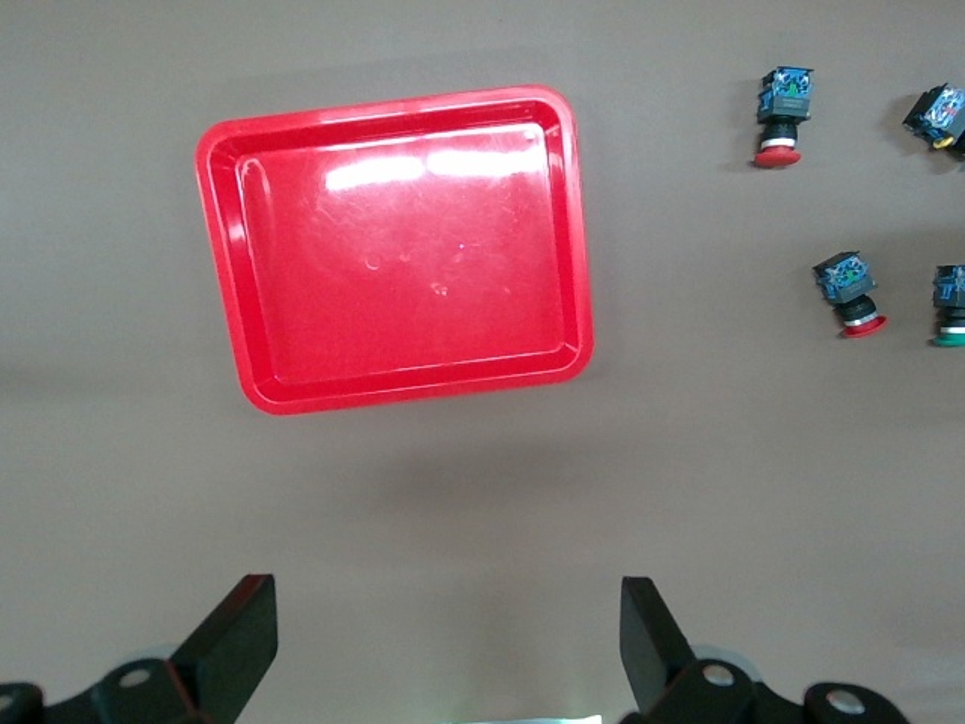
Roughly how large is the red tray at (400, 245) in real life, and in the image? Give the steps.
Real size ~ 33.0 cm
Opposite edges: (218, 272), (583, 228)
Size in the image = sqrt((583 - 218)**2 + (272 - 228)**2) = 368 px
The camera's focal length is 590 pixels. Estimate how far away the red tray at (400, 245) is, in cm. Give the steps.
Distance = focal length * real size / size in the image = 590 * 33.0 / 368 = 52.9 cm
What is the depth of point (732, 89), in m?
0.528
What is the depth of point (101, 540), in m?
0.599
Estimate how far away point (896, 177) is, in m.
0.549
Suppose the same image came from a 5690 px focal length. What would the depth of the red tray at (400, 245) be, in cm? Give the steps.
Distance = focal length * real size / size in the image = 5690 * 33.0 / 368 = 510.2 cm
